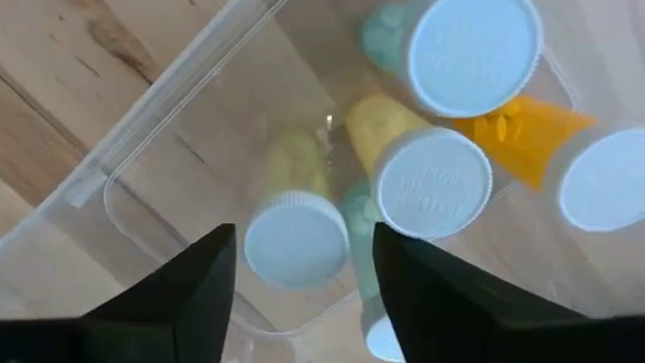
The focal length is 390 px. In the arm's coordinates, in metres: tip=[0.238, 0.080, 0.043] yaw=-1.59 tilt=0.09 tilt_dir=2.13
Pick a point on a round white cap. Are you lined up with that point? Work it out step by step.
Round white cap: pixel (593, 182)
Going straight down, the gripper lands at: (310, 236)
Error right in the picture ~ 0.063 m
Error up in the picture ~ 0.024 m
Picture right, in the arm's axes = (cos(yaw), sin(yaw)) = (cos(-1.59), sin(-1.59)) = (-0.019, -1.000)
Picture up, in the arm's axes = (-sin(yaw), cos(yaw)) = (1.000, -0.019)
Move = error right * picture right + error up * picture up = 0.063 * (-0.019, -1.000) + 0.024 * (1.000, -0.019) = (0.023, -0.063) m
Goal = tip + move = (0.238, 0.080) + (0.023, -0.063) = (0.261, 0.017) m
Length of the move = sqrt(0.023**2 + (-0.063)**2) = 0.067 m
Lined up (within 0.02 m)? 0.067 >= 0.02, so no
